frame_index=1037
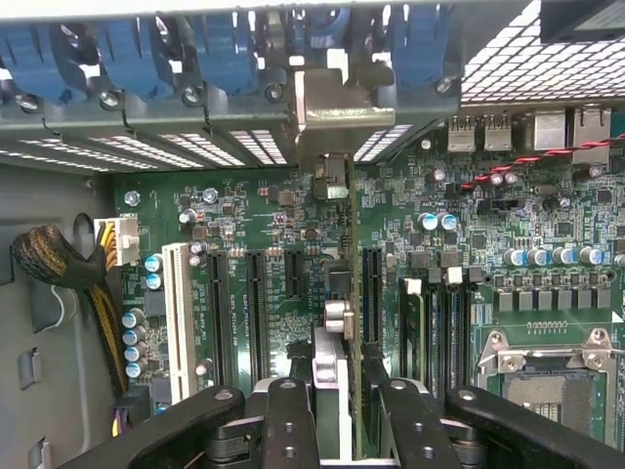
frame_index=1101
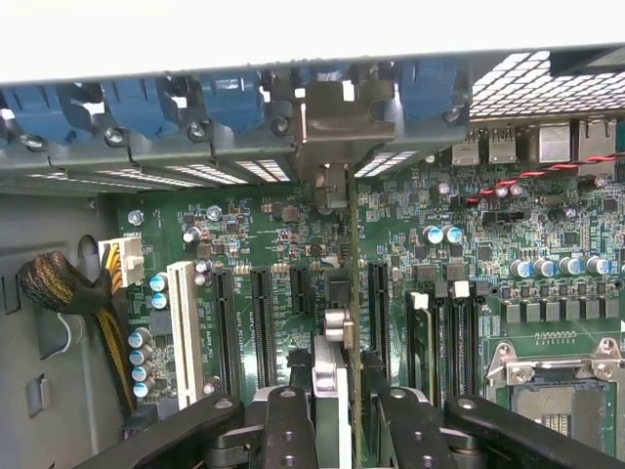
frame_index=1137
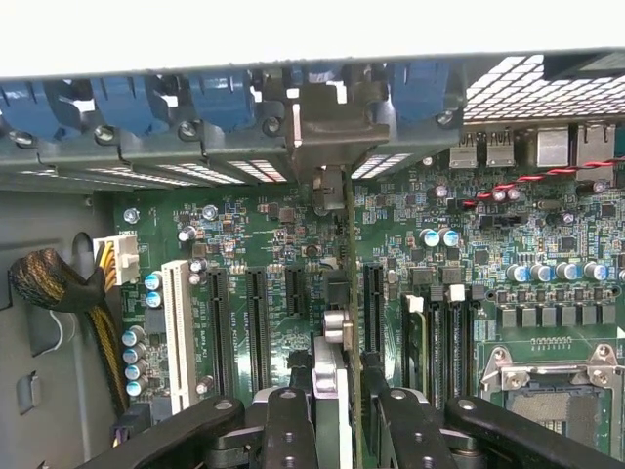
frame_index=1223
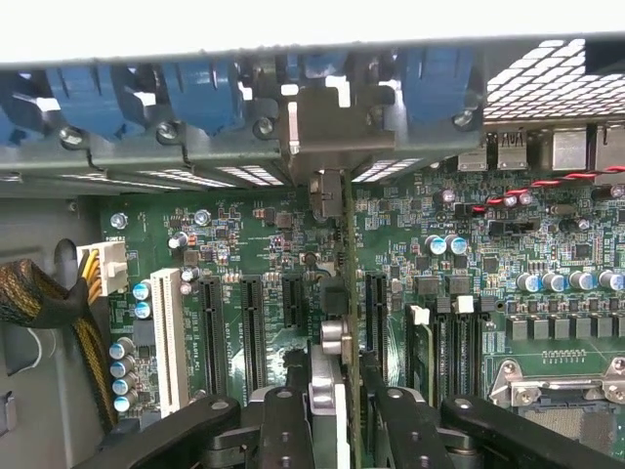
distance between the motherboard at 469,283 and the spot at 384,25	17 cm.
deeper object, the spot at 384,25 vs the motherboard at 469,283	The motherboard at 469,283.
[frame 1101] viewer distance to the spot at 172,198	20 cm.
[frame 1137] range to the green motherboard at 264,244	20 cm.
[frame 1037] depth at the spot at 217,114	9 cm.
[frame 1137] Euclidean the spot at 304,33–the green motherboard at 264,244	16 cm.
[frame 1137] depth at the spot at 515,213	20 cm.
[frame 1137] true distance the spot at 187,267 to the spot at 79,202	6 cm.
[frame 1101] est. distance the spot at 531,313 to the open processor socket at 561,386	5 cm.
